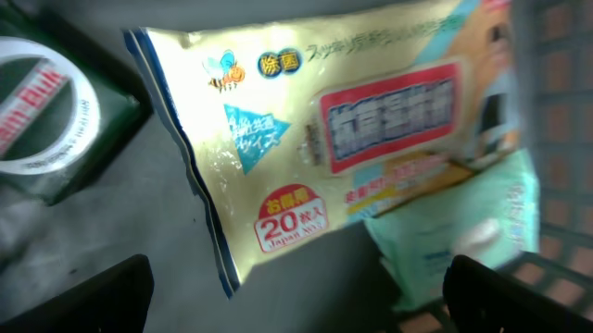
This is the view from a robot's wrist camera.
Which way, leftward or rightward in the camera's view, must the wipes pack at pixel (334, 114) be slid to knock into the green packet at pixel (474, 220)? -> Rightward.
Would a gripper entering from the left border of the photo reach the green packet at pixel (474, 220) sooner than one entering from the right border? -> No.
